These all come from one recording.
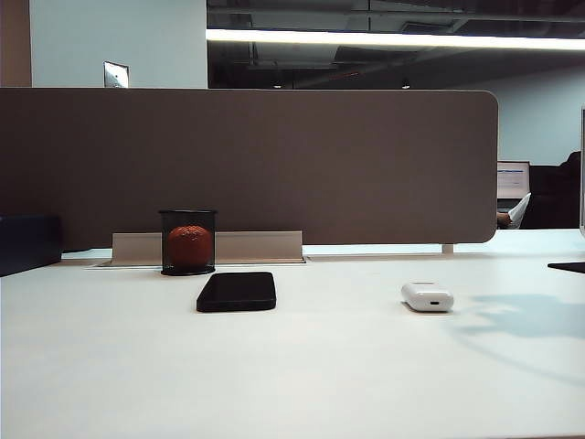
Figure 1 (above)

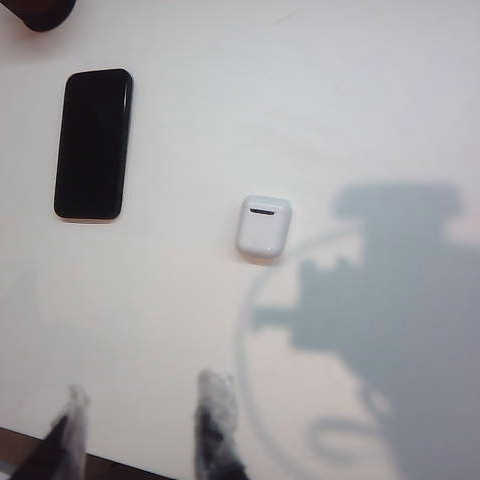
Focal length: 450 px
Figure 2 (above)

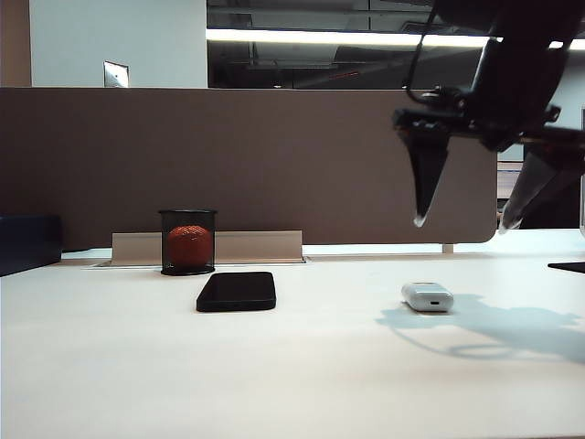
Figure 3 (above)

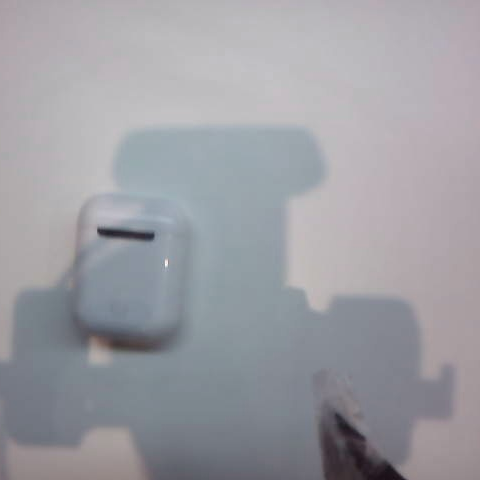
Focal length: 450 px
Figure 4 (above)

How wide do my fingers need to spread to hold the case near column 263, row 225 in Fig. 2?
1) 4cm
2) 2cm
1)
